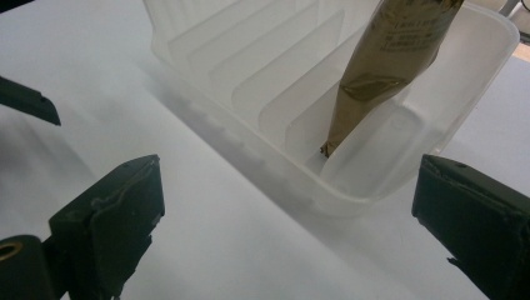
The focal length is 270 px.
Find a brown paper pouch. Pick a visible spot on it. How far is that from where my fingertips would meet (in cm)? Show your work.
Where the fingertips would meet: at (286, 165), depth ≈ 11.2 cm
Brown paper pouch: at (381, 61), depth ≈ 13.5 cm
Ahead = object depth - fingertip depth = 13.5 - 11.2 = 2.3 cm
Right of the fingertips ≈ 5.0 cm
Down from the fingertips ≈ -5.0 cm
Straight-line distance = √(ahead² + right² + down²) = √(2.3² + 5.0² + (-5.0)²) = 7.4 cm
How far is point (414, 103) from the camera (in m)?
0.245
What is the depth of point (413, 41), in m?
0.123
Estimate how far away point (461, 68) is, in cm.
19.4
